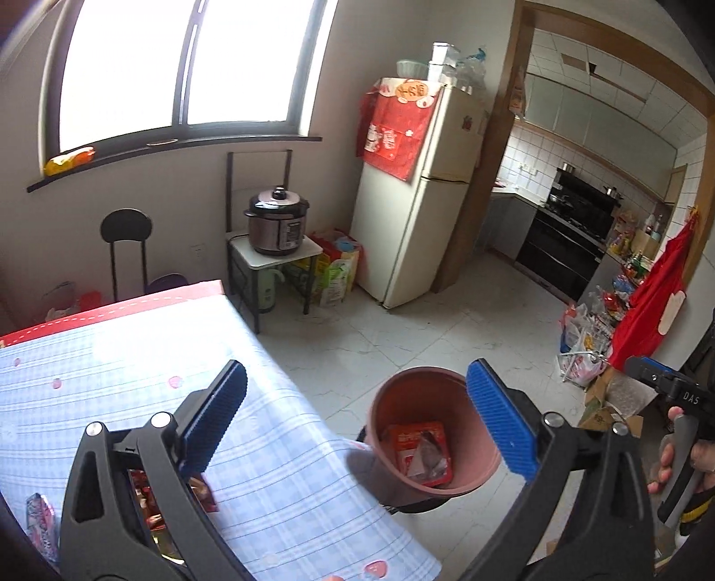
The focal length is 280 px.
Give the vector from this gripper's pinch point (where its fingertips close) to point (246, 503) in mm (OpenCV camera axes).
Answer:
(-131, 222, 99)

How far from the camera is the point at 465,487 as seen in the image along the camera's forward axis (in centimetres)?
31.1

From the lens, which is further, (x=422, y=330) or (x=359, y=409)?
(x=422, y=330)

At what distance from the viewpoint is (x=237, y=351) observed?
40.3 centimetres

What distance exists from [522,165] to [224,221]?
338.4 cm

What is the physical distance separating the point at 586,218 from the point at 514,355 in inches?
80.24

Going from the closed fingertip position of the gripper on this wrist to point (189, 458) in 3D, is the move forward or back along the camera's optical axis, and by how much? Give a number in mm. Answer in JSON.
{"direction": "back", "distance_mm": 74}

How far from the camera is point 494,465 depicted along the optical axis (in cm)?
34.6

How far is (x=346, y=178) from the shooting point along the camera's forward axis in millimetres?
1696

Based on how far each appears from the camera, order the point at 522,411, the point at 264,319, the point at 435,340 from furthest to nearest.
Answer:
1. the point at 435,340
2. the point at 264,319
3. the point at 522,411

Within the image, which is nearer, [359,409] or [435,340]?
[359,409]

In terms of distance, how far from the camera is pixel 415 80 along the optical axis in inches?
43.18

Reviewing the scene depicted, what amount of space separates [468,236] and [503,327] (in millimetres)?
736

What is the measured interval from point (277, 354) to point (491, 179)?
1740mm

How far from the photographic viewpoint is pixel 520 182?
9.503 ft

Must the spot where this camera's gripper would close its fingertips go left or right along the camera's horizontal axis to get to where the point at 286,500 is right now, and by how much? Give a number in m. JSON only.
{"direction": "left", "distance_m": 0.083}

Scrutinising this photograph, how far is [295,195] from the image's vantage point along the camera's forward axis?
1.196 metres

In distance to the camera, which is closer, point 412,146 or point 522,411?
point 522,411

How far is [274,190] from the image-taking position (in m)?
1.159

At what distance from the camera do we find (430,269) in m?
1.808

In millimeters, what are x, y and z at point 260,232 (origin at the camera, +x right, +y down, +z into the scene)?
(-427, -237, 1141)

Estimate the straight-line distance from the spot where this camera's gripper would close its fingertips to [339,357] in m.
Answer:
1.291

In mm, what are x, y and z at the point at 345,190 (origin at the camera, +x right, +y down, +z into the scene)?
(-83, -637, 1745)

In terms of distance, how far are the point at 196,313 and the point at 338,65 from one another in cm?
147.7

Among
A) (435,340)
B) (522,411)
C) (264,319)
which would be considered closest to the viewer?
(522,411)

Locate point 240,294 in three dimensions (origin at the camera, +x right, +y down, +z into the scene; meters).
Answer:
(-0.681, 0.045, 1.491)

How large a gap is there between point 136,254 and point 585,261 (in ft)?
11.963
